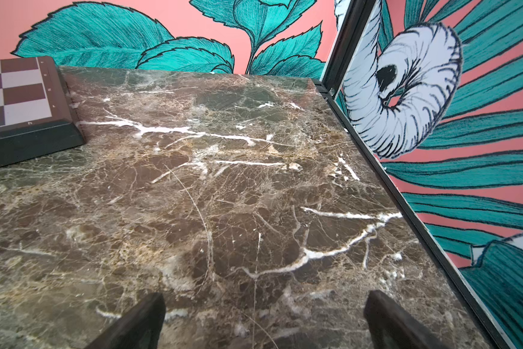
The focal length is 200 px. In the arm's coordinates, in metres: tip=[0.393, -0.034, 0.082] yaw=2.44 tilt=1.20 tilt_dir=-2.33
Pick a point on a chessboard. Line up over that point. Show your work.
Chessboard: pixel (26, 127)
Where the gripper would land: (248, 328)
Error right in the image ≈ -0.217 m
Error up in the image ≈ 0.134 m
Image right, in the arm's axes = (cos(yaw), sin(yaw)) = (cos(2.44), sin(2.44)) = (-0.764, 0.645)
Image up, in the arm's axes = (-sin(yaw), cos(yaw)) = (-0.645, -0.764)
Move = error right × image right + error up × image up = -0.217 × (-0.764, 0.645) + 0.134 × (-0.645, -0.764) = (0.079, -0.242) m
Goal = tip + move = (0.393, -0.034) + (0.079, -0.242) = (0.472, -0.276) m
Distance to move = √(0.079² + (-0.242)²) = 0.255 m
Lined up to begin with (within 0.02 m)? 0.255 ≥ 0.02, so no
